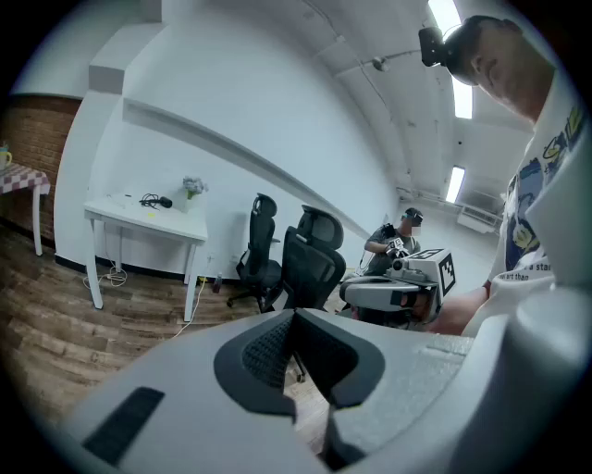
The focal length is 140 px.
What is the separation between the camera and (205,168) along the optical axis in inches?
44.11

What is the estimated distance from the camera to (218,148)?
1123 millimetres

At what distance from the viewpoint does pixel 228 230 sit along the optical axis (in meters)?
1.452

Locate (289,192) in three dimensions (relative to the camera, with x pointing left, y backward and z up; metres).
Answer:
(0.084, -1.761, 0.573)

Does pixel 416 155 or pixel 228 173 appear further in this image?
pixel 416 155

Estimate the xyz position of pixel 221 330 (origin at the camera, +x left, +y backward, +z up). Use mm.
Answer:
(42, -65, -53)

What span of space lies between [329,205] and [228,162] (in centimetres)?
153.8

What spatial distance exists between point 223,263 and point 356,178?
248.8 centimetres

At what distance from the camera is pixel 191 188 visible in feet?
3.077

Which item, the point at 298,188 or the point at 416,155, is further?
the point at 416,155

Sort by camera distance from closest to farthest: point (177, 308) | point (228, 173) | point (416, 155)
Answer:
point (177, 308)
point (228, 173)
point (416, 155)

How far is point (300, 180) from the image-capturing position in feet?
5.390

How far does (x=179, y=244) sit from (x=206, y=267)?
0.394 m

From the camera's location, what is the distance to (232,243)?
1525 millimetres

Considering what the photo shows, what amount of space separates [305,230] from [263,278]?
0.710 metres

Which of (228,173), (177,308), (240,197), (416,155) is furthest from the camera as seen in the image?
(416,155)

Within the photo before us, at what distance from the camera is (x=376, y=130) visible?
6.750 ft

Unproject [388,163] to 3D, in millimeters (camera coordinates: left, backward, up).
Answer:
(-2233, -2793, 1763)

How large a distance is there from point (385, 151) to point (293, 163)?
2423mm

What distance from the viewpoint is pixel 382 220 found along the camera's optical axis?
3.537m

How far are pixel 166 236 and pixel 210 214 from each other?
682mm

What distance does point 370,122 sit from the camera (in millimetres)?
1967

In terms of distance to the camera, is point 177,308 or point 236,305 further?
point 236,305
